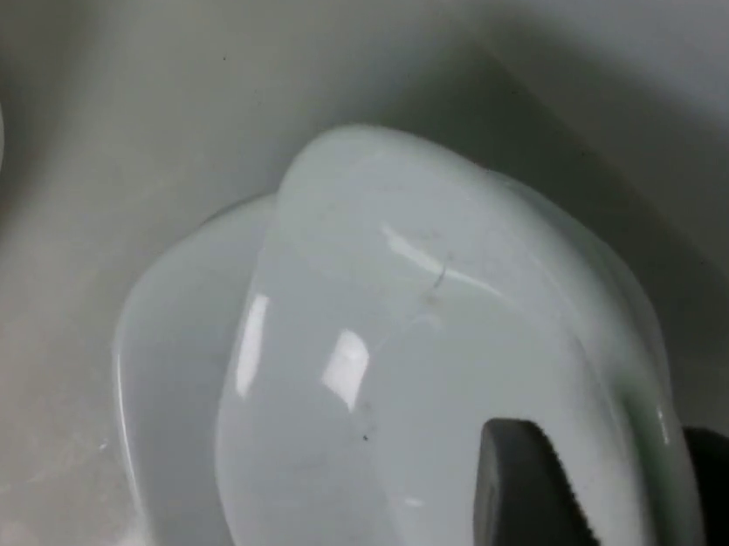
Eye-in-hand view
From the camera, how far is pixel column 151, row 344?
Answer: 0.206 metres, roughly.
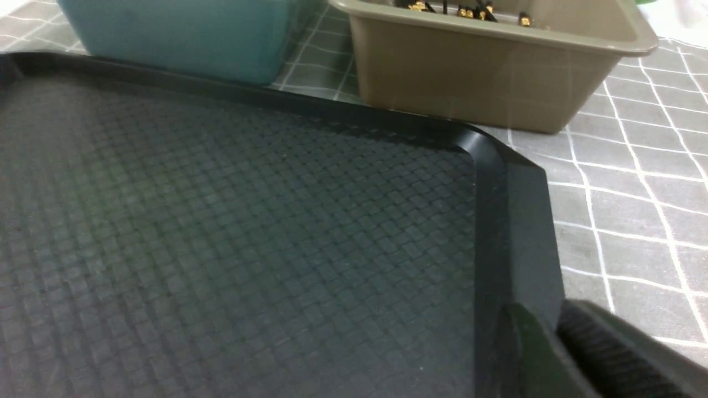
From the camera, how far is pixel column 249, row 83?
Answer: 0.435 metres, roughly.
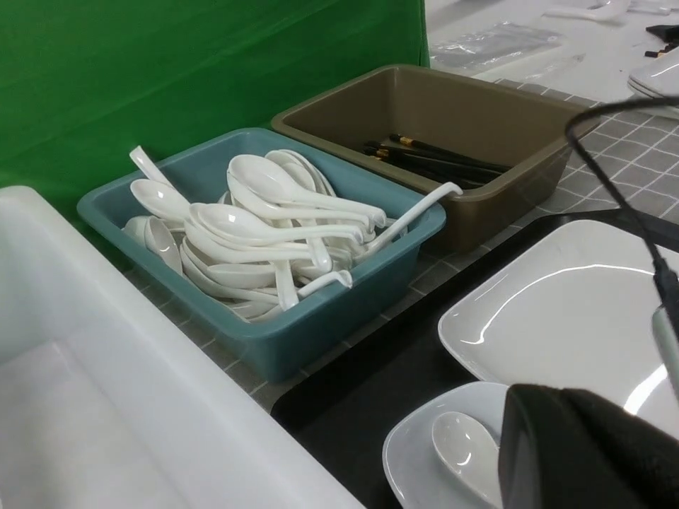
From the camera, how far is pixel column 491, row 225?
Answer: 0.657 metres, roughly.
